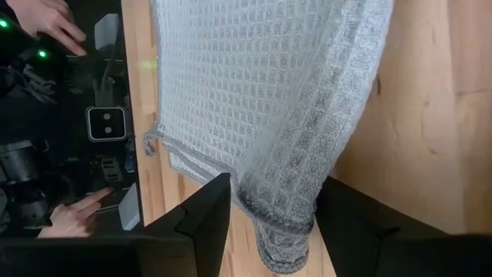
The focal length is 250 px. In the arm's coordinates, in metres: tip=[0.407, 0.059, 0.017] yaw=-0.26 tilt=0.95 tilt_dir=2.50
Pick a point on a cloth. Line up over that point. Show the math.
Cloth: pixel (269, 61)
Spot straight below the gripper: (272, 181)
Error right in the image: about -0.015 m
Error up in the image: about 0.056 m
Image right, in the arm's axes = (cos(yaw), sin(yaw)) = (cos(-0.26), sin(-0.26)) = (0.966, -0.257)
Image up, in the arm's axes = (-sin(yaw), cos(yaw)) = (0.257, 0.966)
Move = error right * image right + error up * image up = -0.015 * (0.966, -0.257) + 0.056 * (0.257, 0.966) = (0.000, 0.058) m
New position = tip + move = (0.407, 0.059) + (0.000, 0.058) = (0.407, 0.117) m
Distance to move = sqrt(0.000^2 + 0.058^2) = 0.058 m
Lined up before moving (within 0.02 m)? 0.058 >= 0.02, so no
